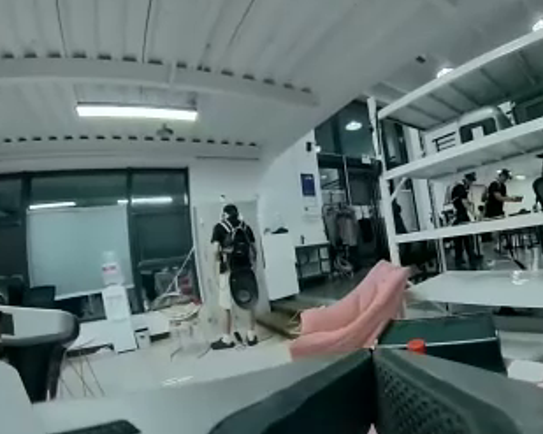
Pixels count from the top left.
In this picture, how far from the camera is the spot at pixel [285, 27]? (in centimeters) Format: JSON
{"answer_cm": 212.2}
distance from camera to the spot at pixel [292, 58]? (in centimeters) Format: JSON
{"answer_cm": 256.2}
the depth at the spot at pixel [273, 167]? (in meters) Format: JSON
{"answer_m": 5.163}
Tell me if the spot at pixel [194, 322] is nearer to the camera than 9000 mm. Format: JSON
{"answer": true}
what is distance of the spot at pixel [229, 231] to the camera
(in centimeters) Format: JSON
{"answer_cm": 333.5}
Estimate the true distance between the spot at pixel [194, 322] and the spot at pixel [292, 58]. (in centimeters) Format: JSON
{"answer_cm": 352.3}
